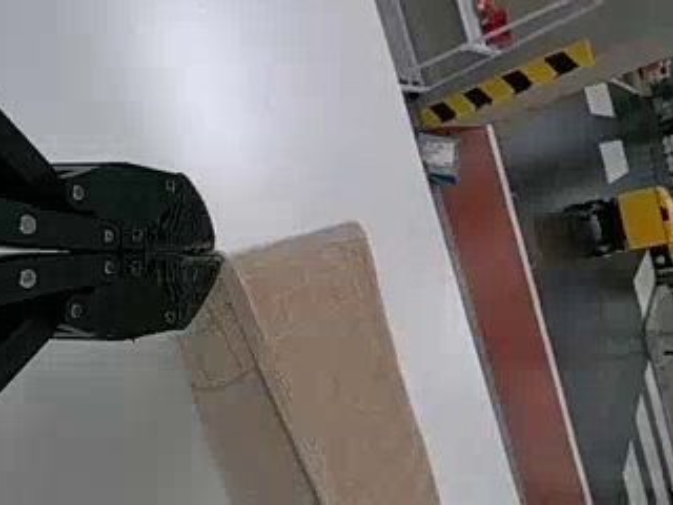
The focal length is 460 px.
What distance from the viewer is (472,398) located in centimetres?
56.8

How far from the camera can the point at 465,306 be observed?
2240 mm

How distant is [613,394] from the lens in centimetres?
401.7

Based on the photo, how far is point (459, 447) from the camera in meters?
0.531

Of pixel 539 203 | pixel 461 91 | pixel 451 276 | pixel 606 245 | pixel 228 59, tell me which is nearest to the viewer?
pixel 228 59

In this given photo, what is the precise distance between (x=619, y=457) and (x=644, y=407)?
1411mm

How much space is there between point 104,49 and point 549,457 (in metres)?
3.120

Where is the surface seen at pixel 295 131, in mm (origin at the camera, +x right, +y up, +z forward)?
(-38, 114, 434)

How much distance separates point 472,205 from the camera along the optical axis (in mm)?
2514

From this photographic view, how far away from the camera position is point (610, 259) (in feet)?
16.463

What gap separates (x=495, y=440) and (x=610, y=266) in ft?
17.245

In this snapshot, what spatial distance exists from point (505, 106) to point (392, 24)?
75.6 cm

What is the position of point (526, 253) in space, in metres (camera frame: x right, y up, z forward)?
(1.302, -0.008, 3.020)

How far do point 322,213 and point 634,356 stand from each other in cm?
577.2

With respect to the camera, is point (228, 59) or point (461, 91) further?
point (461, 91)

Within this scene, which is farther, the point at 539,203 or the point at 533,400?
the point at 539,203

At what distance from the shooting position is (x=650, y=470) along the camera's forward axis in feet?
14.831

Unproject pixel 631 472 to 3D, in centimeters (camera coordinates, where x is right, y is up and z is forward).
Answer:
(275.0, -204.9, 401.9)

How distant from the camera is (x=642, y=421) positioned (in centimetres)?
466.5

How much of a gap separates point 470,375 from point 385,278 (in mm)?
196

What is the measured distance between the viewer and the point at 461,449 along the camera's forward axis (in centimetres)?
53.3

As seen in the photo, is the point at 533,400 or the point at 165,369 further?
the point at 533,400

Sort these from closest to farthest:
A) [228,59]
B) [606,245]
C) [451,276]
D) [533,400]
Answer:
[228,59] → [451,276] → [533,400] → [606,245]
